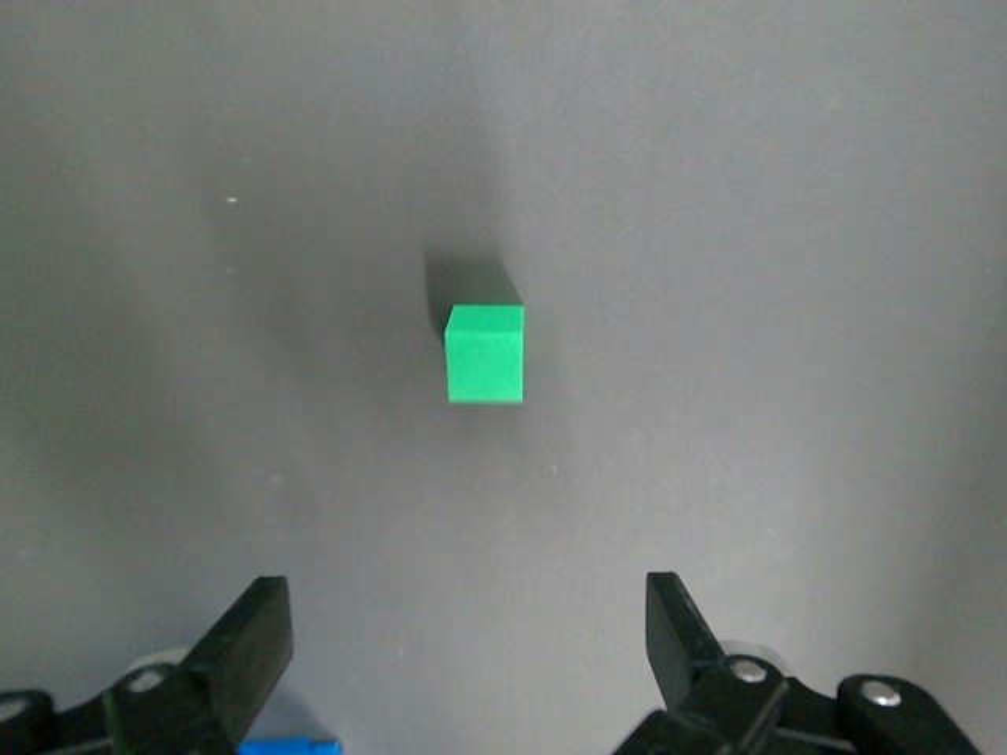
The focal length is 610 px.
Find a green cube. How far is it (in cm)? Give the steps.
Position in the image: (483, 337)
Endpoints: (484, 305), (484, 401)
Size in the image = 401 - 305 = 96 px
Real size ~ 4.7 cm
Distance from the camera = focal length * real size / size in the image = 610 * 4.7 / 96 = 29.9 cm
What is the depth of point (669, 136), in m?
0.263
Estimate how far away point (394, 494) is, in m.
0.357
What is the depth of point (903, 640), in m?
0.396
